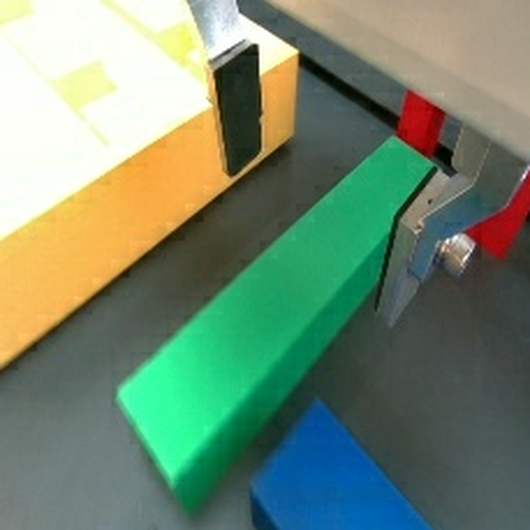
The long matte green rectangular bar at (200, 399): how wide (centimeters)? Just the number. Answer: 5.5
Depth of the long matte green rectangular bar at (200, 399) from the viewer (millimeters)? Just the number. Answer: 139
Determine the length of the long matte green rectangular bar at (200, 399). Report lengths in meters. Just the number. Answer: 0.195
